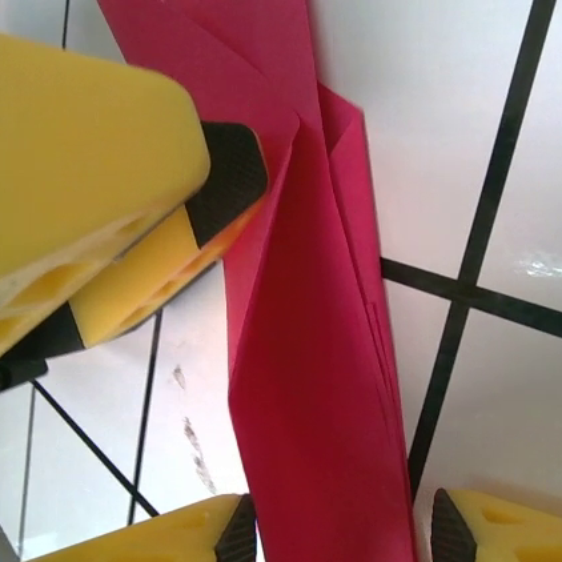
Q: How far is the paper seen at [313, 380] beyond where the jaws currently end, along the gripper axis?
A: I'd say 3.0 cm.
